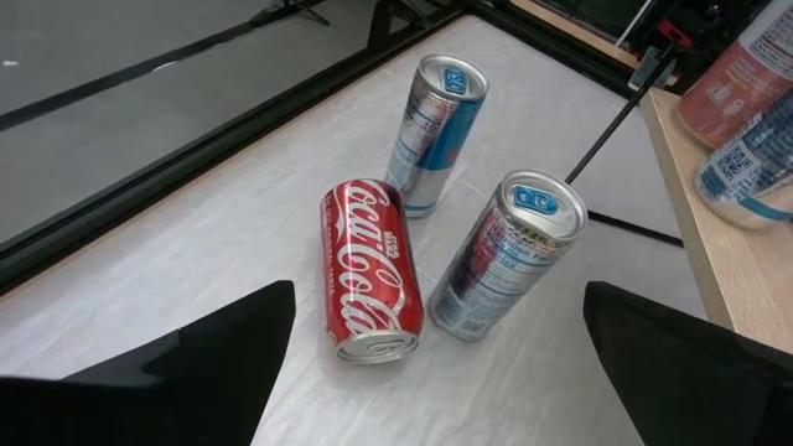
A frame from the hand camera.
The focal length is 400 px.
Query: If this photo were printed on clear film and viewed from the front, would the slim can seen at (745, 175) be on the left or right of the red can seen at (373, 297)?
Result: right
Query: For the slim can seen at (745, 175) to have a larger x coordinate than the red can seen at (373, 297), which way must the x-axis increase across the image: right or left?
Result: right
